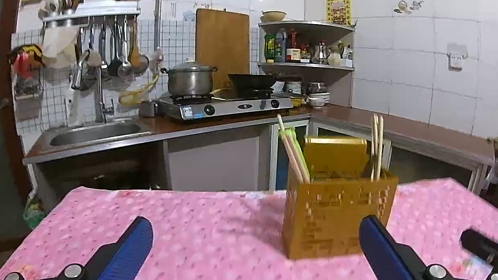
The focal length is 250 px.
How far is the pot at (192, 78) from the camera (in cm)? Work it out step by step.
Real size: about 17.9 cm
Edges: (189, 61), (189, 96)
Size in pixels = 96 - 61 = 35 px
Distance from the camera = focal length * real size / size in pixels = 250 * 17.9 / 35 = 127.9 cm
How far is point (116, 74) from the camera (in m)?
1.201
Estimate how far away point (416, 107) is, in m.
1.472
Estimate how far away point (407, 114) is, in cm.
153.9
